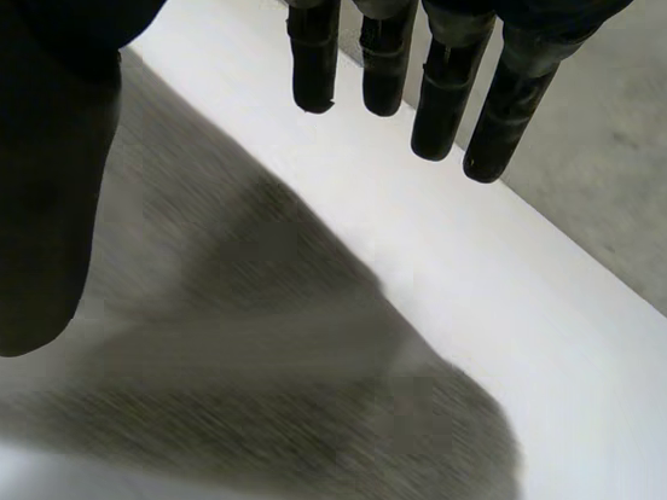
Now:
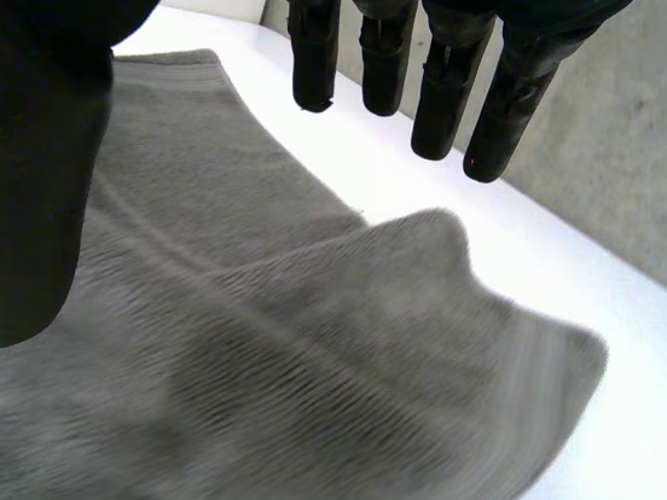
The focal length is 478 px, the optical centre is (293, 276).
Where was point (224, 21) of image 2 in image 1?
out of view
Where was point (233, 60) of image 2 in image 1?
out of view
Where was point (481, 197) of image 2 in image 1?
[264, 23]
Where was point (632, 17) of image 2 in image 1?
out of view
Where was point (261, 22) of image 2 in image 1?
out of view
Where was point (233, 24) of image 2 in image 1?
out of view
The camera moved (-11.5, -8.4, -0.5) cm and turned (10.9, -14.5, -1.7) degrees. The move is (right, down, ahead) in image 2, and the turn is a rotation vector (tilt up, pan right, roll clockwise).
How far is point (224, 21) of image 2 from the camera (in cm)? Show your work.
Match in image 1: out of view, so can't triangulate
Depth by eye ≈ 85.5 cm
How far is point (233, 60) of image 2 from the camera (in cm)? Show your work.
Match in image 1: out of view, so can't triangulate
Depth by eye ≈ 67.6 cm
